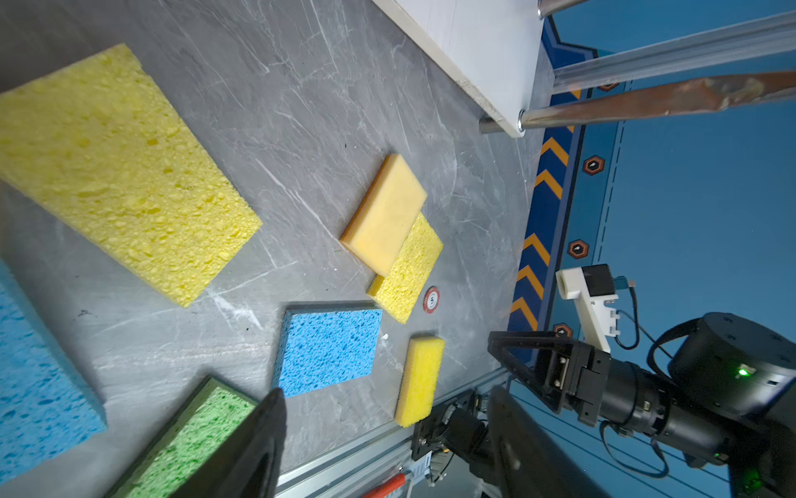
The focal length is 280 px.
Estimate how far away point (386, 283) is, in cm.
33.6
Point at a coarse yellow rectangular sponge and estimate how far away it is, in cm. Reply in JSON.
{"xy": [100, 151], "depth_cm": 14.1}
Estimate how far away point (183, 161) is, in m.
0.172
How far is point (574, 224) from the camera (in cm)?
70.0
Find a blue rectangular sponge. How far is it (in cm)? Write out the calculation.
Pixel: (327, 346)
Opposite edges: (327, 308), (327, 386)
Apparent size = 386 - 308 = 78 px
Actual size ≈ 7.9 cm
Depth = focal length * actual size / apparent size = 280 * 7.9 / 78 = 28.4 cm
